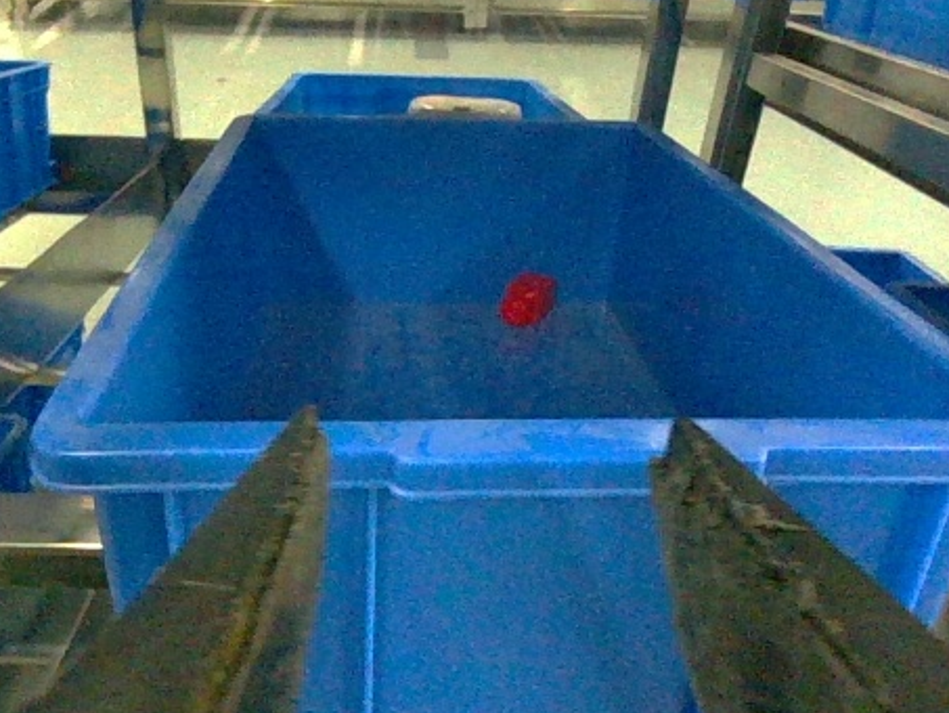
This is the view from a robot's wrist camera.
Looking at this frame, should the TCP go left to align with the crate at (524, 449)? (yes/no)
no
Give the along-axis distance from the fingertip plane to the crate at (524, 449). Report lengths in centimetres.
12.4 cm or so.
